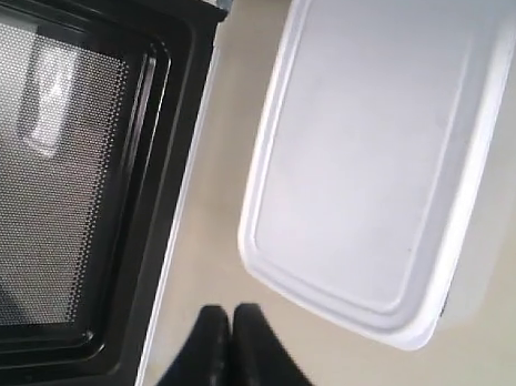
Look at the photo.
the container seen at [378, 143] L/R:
right
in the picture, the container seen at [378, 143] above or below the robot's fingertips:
above
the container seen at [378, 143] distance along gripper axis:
16.0 cm
